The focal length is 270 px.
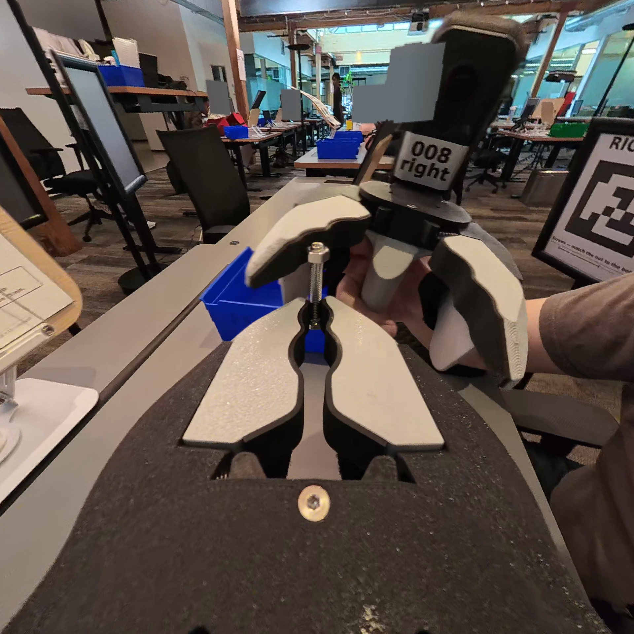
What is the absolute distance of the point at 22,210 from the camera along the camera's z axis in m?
0.706

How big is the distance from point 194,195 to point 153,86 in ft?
5.590

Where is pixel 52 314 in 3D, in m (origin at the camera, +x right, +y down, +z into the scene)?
(-0.322, -0.003, 0.325)

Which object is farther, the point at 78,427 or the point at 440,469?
the point at 78,427

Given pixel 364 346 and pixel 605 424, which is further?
pixel 605 424

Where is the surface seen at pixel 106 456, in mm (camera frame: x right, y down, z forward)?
(-262, 174, 331)

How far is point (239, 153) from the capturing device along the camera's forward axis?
3.938m

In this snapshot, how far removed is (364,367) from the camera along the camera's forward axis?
8.6cm

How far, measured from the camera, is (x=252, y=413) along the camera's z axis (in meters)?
0.070

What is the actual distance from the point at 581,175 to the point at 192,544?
88.2 centimetres

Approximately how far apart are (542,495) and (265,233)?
0.989 meters

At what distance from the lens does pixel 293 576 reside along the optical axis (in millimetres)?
41

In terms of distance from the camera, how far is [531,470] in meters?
0.317

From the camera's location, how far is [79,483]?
0.307m

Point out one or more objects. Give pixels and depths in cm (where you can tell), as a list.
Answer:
- blue bin (237, 302)
- hex nut (318, 254): 10.9 cm
- silver threaded bolt (314, 281): 11.8 cm
- framed marker sign (604, 213): 56.3 cm
- grey table (119, 342): 49.6 cm

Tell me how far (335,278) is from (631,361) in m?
0.325

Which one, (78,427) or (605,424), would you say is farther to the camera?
(605,424)

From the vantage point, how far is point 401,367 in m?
0.086
